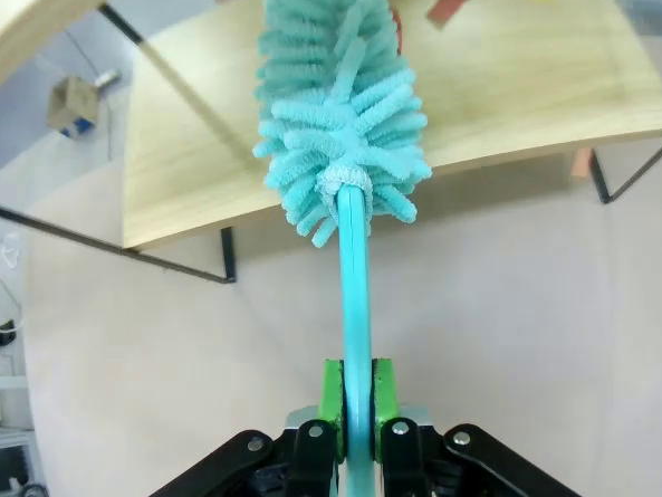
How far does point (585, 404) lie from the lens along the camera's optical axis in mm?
293

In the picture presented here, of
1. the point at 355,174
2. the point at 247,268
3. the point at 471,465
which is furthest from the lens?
the point at 247,268

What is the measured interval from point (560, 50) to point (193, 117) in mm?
259

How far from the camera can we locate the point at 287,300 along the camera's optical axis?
40.9cm

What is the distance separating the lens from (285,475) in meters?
0.09

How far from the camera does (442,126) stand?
219 mm

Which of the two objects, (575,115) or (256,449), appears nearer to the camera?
(256,449)

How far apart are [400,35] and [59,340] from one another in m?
0.61

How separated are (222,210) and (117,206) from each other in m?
0.36

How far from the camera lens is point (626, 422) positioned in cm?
27.4

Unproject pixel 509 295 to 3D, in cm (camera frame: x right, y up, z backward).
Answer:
(15.9, -4.1, -33.8)

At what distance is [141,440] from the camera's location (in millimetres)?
439

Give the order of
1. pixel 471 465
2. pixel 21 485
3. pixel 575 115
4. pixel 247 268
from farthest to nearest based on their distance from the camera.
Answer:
1. pixel 21 485
2. pixel 247 268
3. pixel 575 115
4. pixel 471 465

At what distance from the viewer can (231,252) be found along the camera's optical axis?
0.44 meters

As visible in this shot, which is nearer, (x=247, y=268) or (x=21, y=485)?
(x=247, y=268)

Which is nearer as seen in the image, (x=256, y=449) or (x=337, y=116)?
(x=256, y=449)

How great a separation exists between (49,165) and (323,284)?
205.8 centimetres

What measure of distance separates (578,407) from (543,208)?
184mm

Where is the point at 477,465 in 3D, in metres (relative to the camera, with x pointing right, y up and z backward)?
(0.035, -0.051, -0.082)

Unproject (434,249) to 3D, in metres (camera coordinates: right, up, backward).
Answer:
(0.096, -0.001, -0.370)

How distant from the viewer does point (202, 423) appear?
414mm

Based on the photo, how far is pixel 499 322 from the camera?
337 millimetres

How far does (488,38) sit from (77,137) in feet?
6.89
